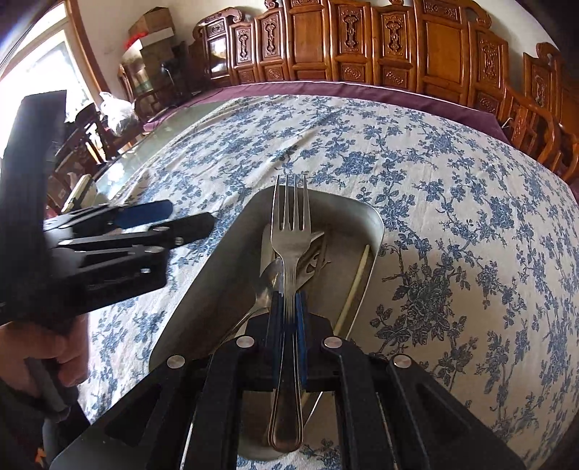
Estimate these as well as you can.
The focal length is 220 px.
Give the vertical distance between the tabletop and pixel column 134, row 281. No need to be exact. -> Its height is 124 mm.
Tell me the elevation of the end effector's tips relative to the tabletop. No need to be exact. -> The drop is 64 mm.
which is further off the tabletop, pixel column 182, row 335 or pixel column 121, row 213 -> It's pixel column 121, row 213.
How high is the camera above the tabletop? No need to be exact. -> It's 189 mm up.
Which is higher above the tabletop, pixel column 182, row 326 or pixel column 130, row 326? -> It's pixel column 182, row 326.
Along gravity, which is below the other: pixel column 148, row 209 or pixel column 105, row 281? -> Pixel column 148, row 209 is lower.
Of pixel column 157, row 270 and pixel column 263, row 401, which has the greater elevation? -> Pixel column 157, row 270 is higher.
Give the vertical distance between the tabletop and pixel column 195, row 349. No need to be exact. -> Its height is 18 mm.
